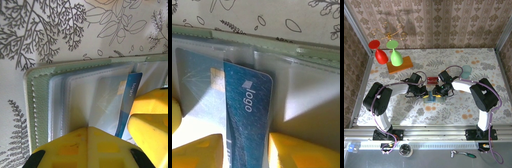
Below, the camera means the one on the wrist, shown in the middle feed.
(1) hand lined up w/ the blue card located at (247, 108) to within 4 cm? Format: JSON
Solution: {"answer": true}
